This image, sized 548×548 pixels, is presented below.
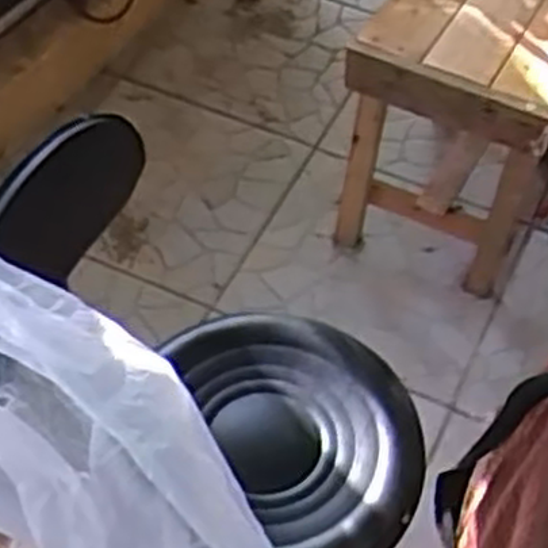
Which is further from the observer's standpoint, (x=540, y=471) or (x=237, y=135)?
(x=237, y=135)

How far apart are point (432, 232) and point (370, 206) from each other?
0.11 metres

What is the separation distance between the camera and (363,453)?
0.99 m

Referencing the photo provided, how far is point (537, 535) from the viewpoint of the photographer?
735 millimetres

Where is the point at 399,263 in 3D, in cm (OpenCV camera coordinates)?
(21.5, -1.8, 171.1)

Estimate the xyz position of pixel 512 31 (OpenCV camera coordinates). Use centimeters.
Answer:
(33.7, -34.1, 144.2)

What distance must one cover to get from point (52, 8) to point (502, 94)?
91.4 centimetres

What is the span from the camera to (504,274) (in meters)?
1.69

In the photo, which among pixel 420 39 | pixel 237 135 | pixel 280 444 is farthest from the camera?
pixel 237 135

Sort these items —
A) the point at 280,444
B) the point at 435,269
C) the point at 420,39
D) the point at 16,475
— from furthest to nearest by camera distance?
the point at 435,269, the point at 420,39, the point at 280,444, the point at 16,475

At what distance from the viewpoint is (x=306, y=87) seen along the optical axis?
198.5cm

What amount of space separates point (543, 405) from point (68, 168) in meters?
0.48

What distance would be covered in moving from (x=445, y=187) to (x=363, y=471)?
818 mm

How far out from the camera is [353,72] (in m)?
1.45

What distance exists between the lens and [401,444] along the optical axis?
990 millimetres

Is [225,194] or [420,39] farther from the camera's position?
[225,194]

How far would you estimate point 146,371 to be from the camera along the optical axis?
22.94 inches

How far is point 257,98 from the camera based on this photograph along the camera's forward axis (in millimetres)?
1950

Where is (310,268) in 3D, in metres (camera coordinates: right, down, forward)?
(0.062, -0.009, 1.714)

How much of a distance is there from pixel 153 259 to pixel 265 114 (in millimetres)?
403

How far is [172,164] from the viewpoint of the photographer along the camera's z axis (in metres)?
1.83

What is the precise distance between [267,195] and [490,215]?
40.4cm

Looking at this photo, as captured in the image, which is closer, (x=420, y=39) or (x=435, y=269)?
(x=420, y=39)
